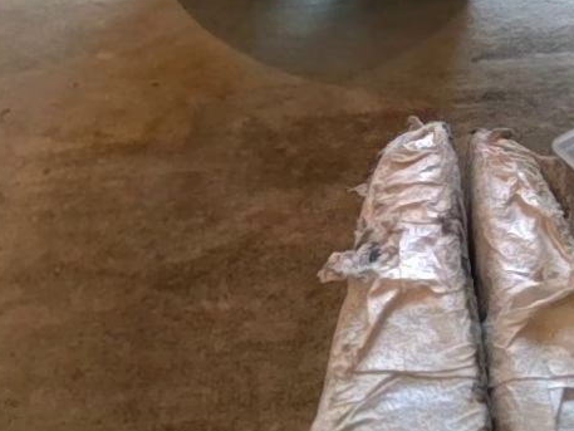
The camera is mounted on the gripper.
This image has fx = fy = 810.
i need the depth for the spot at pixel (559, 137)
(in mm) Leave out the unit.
1105
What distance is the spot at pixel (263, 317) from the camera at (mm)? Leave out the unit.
966
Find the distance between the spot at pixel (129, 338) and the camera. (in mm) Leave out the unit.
971
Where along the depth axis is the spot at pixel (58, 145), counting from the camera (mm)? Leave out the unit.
1217
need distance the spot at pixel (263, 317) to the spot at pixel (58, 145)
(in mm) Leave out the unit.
449
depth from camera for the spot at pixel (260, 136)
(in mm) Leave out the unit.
1180
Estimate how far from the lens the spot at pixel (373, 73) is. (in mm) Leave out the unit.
1244
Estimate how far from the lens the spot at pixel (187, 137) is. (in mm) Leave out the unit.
1198
